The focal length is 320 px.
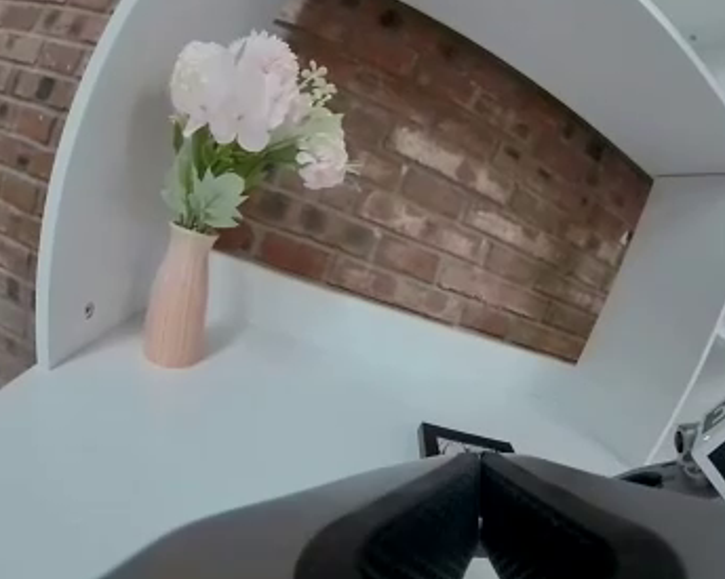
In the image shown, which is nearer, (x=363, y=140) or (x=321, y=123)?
(x=321, y=123)

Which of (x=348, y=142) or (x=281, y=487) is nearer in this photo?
(x=281, y=487)

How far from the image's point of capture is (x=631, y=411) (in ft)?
1.148

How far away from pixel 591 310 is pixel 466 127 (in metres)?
0.466

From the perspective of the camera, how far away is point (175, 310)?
0.291 metres

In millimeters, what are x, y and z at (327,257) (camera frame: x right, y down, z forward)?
(-55, -49, 518)

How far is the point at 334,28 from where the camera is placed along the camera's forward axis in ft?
1.415

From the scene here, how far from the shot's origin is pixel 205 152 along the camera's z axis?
0.732 feet

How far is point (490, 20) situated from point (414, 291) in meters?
0.422

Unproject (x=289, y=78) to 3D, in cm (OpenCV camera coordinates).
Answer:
(-6.1, -15.2, 22.0)

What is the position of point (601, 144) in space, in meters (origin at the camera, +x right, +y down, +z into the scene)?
(0.450, -0.301, 0.478)

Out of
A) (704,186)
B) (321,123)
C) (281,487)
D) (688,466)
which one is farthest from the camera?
(704,186)

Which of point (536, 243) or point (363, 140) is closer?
point (363, 140)

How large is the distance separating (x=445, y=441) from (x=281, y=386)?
18.6 centimetres

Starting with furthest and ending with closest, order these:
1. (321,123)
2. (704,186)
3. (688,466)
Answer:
1. (704,186)
2. (321,123)
3. (688,466)

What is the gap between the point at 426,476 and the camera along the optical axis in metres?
0.088

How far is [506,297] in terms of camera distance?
0.549 meters

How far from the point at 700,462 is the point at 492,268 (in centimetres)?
46.2

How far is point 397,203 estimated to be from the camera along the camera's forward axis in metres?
0.501

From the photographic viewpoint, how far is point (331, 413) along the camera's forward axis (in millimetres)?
322

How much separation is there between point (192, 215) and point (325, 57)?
0.343 metres

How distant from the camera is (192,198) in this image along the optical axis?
253 mm

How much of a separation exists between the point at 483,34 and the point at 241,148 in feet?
1.220
